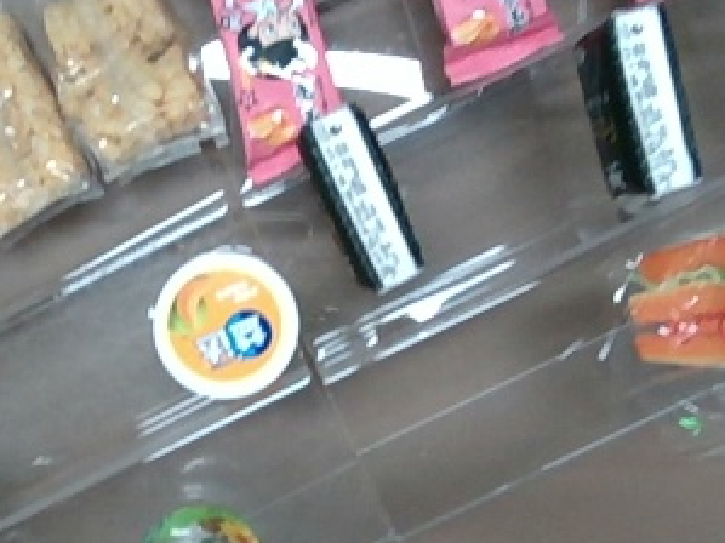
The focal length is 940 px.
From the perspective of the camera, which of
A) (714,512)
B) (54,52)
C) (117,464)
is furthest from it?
(714,512)

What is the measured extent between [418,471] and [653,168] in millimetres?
224

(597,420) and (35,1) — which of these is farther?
(597,420)

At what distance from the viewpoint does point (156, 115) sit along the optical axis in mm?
452

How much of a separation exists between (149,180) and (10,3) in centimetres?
11.9

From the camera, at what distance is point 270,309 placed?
13.78 inches

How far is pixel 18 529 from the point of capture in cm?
50.6

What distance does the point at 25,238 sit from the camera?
19.86 inches

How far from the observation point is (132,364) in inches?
20.12

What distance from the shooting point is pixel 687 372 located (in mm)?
367

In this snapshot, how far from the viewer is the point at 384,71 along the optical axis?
522mm

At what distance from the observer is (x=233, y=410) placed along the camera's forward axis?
0.516 meters

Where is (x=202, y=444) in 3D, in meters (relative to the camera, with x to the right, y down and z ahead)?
(-0.091, 0.098, 0.516)

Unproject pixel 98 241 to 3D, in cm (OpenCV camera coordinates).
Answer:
(-14.6, -1.6, 50.8)

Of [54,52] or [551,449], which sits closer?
[54,52]

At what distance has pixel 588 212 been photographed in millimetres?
535

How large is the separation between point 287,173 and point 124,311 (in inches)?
5.05

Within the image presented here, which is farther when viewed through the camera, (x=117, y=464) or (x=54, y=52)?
(x=117, y=464)

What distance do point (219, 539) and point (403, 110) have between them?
275mm

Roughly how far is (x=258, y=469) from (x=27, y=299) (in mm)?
159

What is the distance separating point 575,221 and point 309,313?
15.7 cm

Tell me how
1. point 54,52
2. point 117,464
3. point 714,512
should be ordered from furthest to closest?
point 714,512 → point 117,464 → point 54,52

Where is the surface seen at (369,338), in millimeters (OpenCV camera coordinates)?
(3, 38, 524)
